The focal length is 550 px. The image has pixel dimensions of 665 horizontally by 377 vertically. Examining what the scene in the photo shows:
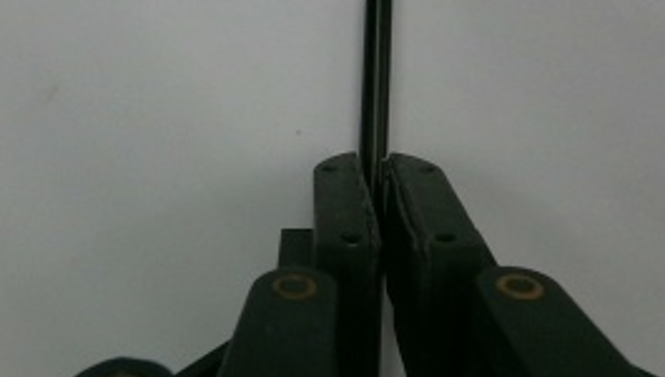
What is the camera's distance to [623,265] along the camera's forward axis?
114 mm

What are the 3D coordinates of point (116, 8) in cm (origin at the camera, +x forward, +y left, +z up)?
(11.5, 4.7, 3.9)

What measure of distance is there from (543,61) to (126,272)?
0.322ft

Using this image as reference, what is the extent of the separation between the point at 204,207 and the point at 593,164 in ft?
0.269

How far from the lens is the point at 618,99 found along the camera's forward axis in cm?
11.7

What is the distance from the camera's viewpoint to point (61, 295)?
0.109m

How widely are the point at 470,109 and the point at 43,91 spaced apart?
0.090 meters

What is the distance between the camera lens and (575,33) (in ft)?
0.389

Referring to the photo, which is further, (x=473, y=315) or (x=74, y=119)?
(x=74, y=119)

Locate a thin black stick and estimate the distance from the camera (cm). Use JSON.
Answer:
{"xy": [375, 79], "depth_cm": 11.5}

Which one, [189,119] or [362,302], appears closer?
[362,302]

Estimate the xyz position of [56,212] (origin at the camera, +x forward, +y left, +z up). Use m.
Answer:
(0.111, 0.056, -0.005)

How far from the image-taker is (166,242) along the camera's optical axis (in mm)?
111

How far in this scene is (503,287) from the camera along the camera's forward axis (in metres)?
0.068

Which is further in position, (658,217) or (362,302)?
(658,217)

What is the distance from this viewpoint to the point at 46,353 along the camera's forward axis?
0.353 ft

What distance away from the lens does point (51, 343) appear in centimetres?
10.8

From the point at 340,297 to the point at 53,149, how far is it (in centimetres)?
7.7
